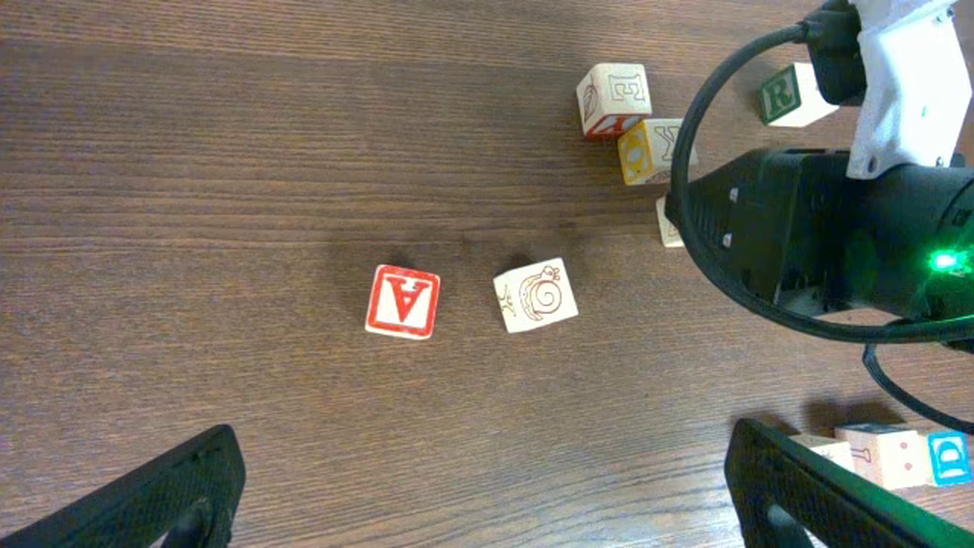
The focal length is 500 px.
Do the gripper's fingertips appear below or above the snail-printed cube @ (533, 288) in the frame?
below

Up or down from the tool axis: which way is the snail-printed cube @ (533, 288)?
down

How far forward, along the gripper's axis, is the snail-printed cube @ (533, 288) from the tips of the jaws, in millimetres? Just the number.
146

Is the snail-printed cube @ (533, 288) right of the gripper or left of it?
right

